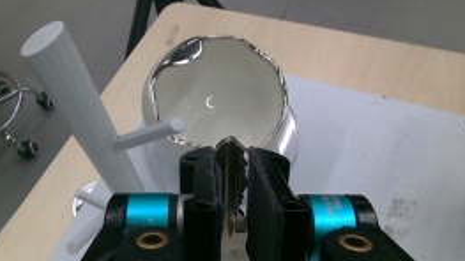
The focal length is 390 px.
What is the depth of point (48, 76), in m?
0.151
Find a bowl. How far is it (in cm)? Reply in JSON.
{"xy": [216, 82], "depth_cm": 38.7}
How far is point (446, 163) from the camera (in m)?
0.377
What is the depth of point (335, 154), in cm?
39.7
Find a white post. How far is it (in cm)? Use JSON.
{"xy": [50, 52], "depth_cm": 14.4}
